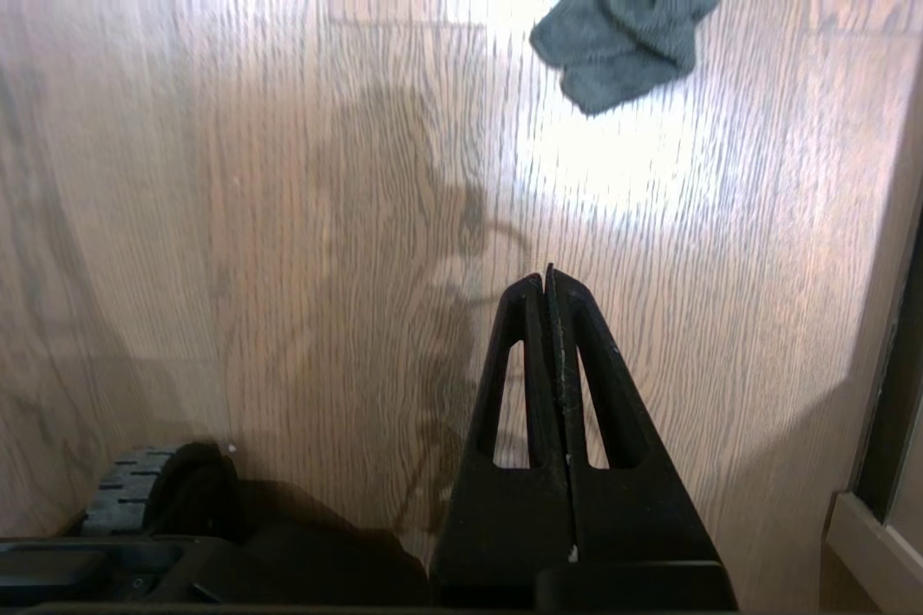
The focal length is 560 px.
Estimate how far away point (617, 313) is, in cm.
50.9
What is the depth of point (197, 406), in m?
0.544
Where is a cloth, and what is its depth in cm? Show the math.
Location: (615, 43)
Edges: (539, 58), (697, 58)
Span in the image = 697 - 539 = 158 px
Physical span ~ 12.2 cm
Distance from the camera = focal length * physical span / span in the image = 560 * 12.2 / 158 = 43.2 cm
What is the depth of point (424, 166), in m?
0.478
